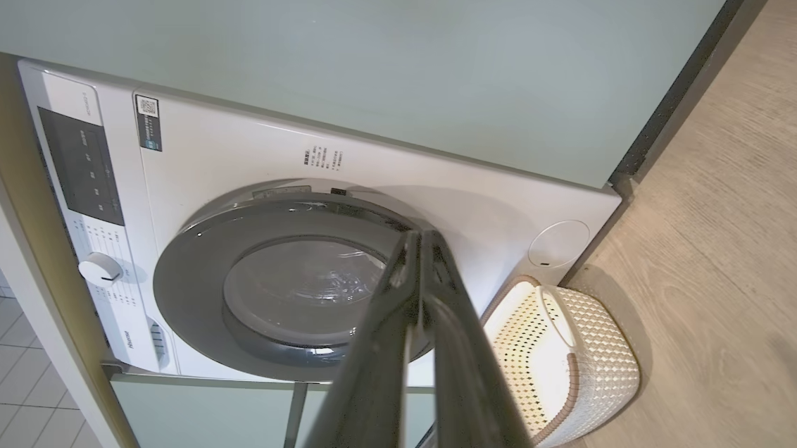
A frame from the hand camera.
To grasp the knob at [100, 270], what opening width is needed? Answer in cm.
About 4.8 centimeters
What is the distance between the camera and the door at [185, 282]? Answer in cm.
About 51.3 centimeters
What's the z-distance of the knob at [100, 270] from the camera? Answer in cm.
About 48.5 centimeters
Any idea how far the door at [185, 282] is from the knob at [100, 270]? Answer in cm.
About 11.6 centimeters
